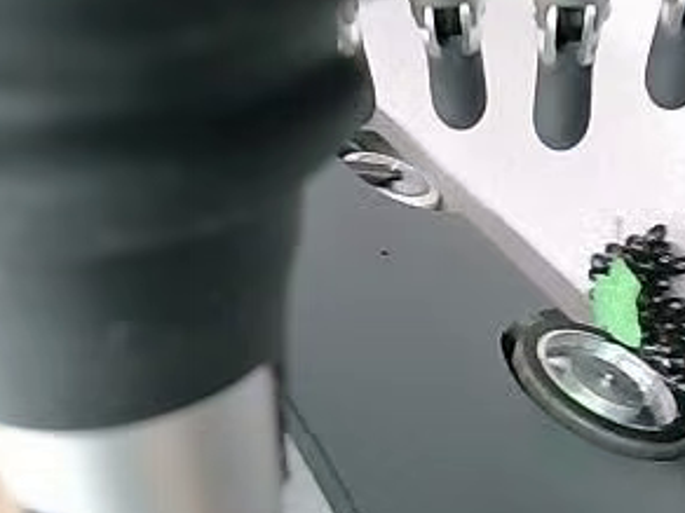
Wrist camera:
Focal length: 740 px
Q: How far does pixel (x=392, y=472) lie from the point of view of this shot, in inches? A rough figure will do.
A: About 18 in.
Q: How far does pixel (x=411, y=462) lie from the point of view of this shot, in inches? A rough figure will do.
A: About 19 in.
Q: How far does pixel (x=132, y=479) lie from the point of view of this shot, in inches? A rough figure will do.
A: About 3 in.
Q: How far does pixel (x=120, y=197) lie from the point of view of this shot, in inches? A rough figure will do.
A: About 2 in.
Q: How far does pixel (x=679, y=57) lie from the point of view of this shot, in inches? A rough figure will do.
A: About 6 in.
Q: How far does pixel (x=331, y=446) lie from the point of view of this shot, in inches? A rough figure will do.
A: About 19 in.
